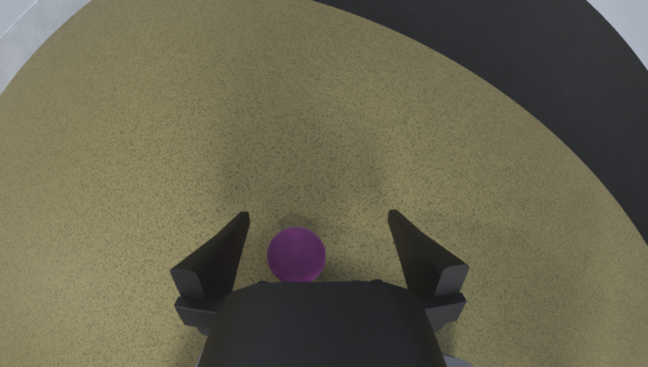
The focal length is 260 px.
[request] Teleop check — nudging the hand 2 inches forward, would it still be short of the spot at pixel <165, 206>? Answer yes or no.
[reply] No.
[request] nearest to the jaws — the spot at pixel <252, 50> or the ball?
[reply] The ball.
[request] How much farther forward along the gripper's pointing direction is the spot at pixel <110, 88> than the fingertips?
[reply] About 4 inches.
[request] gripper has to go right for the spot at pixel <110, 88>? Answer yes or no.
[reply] No.
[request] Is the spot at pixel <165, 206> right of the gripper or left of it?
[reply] Left.
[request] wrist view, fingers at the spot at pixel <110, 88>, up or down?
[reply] Up.
